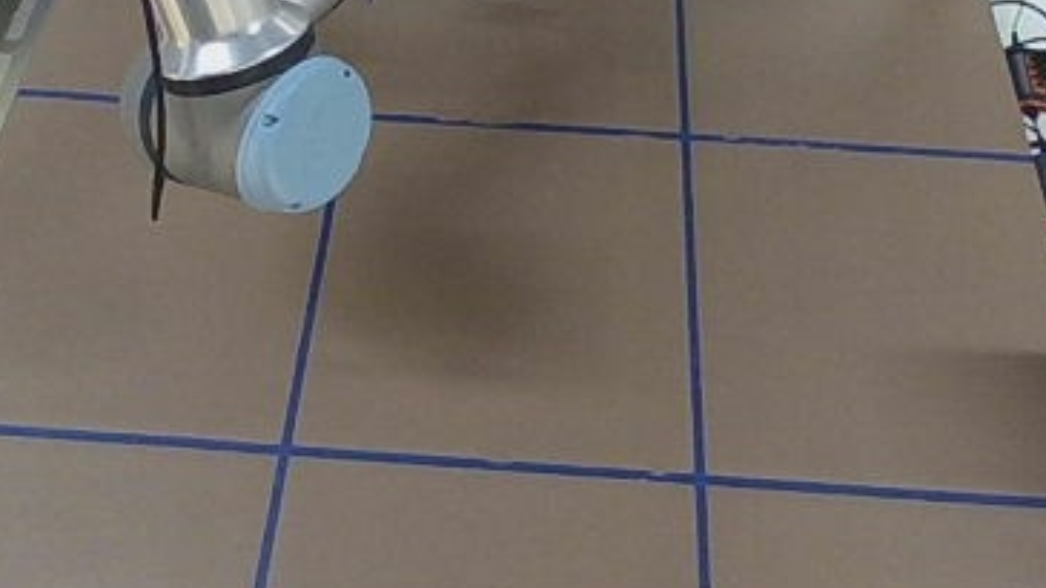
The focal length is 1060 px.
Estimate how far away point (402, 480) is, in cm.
100.7
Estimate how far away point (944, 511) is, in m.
0.990
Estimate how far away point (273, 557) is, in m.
0.967
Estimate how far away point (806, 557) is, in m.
0.967
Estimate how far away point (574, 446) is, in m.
1.026
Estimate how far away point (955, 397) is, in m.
1.056
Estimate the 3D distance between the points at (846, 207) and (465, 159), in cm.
43.3
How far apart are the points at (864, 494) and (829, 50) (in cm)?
55.6
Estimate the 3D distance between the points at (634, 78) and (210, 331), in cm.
57.6
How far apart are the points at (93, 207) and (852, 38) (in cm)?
93.1
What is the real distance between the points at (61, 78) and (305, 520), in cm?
62.9
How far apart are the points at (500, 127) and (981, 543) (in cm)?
64.9
